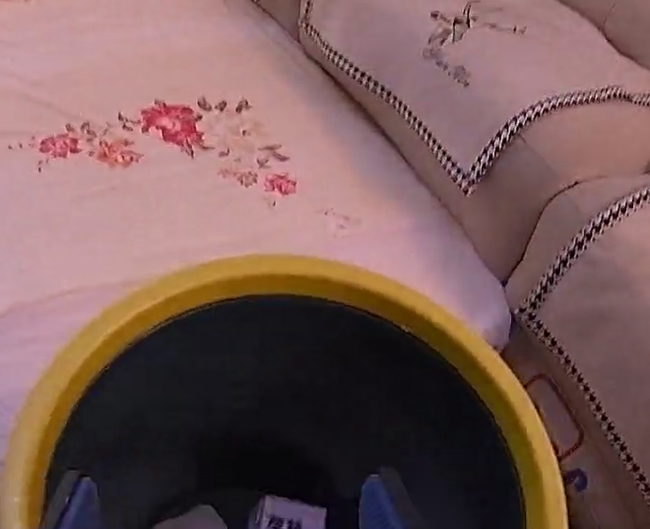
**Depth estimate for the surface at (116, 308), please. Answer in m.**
The surface at (116, 308) has a depth from the camera of 0.251m.

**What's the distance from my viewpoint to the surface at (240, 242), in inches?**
The estimated depth of the surface at (240, 242) from the camera is 36.1in.

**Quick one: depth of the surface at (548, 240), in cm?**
The surface at (548, 240) appears at a camera distance of 83.0cm.

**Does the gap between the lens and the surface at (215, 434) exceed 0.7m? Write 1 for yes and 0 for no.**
0

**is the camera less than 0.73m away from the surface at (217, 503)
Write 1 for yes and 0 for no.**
1

